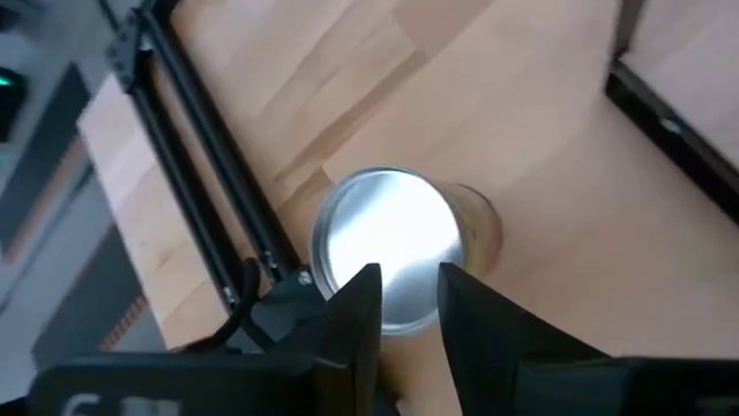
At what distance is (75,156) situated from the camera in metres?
1.833

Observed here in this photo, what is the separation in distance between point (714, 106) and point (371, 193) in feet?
0.446

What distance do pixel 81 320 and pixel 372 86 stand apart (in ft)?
7.129

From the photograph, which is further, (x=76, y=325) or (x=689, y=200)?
(x=76, y=325)

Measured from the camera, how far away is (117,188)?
415 millimetres

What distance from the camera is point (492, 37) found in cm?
22.5

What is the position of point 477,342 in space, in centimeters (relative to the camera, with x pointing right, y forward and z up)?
(2.1, 7.4, -2.6)

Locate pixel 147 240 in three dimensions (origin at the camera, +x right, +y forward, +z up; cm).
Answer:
(-23.5, 38.7, -3.1)

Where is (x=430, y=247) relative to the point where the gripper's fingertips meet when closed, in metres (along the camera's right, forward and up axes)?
(0.012, 0.033, 0.005)

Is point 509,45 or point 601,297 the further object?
point 509,45

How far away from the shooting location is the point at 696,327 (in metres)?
0.179

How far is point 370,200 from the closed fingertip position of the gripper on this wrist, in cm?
5.0

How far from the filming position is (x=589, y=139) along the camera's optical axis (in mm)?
201

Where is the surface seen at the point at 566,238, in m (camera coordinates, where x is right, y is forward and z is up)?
(0.107, 0.206, -0.015)

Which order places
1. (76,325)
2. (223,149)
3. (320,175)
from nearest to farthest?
(320,175)
(223,149)
(76,325)

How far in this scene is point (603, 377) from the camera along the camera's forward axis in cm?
4.0

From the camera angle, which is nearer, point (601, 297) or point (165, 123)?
point (601, 297)

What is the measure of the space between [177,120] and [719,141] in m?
0.397

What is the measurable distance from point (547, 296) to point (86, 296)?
7.167 ft

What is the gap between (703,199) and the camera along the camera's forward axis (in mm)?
178

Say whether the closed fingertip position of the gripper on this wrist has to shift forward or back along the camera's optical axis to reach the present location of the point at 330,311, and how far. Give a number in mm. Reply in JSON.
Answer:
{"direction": "back", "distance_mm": 36}

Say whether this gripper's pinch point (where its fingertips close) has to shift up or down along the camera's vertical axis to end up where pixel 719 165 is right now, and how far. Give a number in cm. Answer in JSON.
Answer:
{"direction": "up", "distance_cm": 3.7}

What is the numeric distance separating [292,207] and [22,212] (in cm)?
264.3

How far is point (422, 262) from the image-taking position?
144 mm

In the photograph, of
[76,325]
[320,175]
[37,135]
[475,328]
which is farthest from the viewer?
[37,135]

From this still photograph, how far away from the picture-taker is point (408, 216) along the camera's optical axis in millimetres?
146

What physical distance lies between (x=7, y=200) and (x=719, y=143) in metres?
3.083
